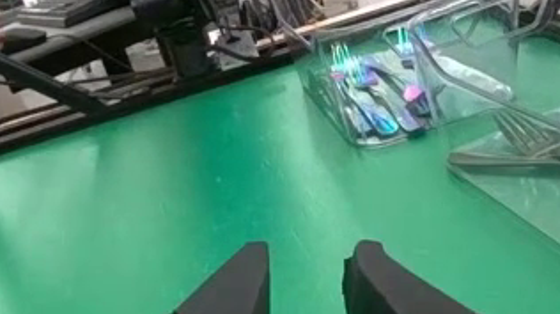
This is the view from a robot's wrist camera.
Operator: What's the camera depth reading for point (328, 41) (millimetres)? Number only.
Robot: 718
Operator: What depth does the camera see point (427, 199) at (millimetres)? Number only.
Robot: 402
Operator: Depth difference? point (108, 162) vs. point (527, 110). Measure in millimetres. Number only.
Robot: 175
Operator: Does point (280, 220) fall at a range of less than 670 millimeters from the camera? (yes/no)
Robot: yes
